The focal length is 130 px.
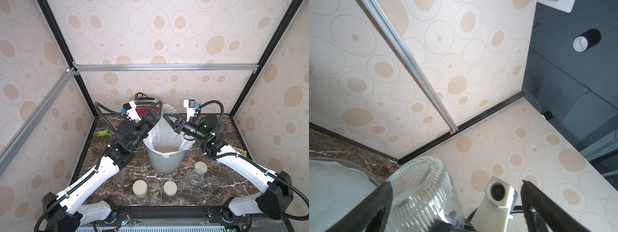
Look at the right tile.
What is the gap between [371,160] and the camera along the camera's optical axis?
615mm

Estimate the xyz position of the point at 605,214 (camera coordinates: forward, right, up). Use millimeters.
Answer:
(554, 574, -371)

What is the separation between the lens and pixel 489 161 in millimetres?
758

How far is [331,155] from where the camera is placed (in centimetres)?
45.1

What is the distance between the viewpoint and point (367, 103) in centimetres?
50.9

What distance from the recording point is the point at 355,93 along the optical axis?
463 mm

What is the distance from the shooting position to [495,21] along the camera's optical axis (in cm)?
50.1

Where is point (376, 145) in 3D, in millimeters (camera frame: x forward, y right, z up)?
(692, -486, -155)

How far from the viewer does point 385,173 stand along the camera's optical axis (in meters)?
0.666

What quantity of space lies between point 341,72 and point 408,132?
0.409m

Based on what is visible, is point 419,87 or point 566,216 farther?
point 419,87

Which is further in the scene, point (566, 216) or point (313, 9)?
point (313, 9)

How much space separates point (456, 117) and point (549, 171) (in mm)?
554

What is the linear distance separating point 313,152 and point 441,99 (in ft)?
1.656

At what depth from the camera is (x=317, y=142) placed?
0.425 metres

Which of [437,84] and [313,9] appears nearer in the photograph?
[313,9]

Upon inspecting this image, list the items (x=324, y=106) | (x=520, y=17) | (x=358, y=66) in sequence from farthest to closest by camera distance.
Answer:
(x=520, y=17) > (x=324, y=106) > (x=358, y=66)

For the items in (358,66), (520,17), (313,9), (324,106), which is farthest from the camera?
(520,17)

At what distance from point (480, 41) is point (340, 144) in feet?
2.290

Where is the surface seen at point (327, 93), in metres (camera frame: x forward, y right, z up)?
(0.423, -0.475, 0.074)

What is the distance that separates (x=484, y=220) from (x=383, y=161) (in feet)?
2.325

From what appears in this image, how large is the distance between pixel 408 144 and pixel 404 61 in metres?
0.528

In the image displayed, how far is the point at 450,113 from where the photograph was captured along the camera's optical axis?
2.526 ft
